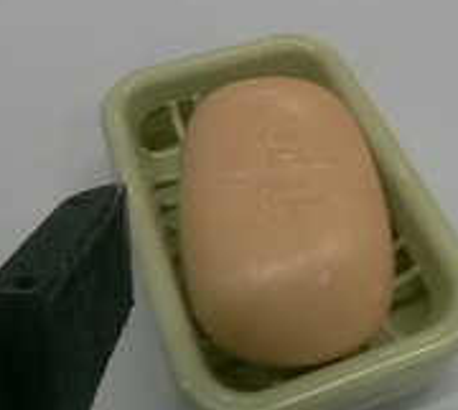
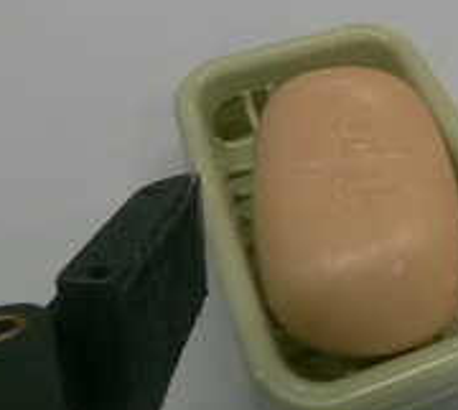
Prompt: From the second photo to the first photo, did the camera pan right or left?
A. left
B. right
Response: B. right

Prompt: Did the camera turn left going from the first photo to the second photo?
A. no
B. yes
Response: B. yes

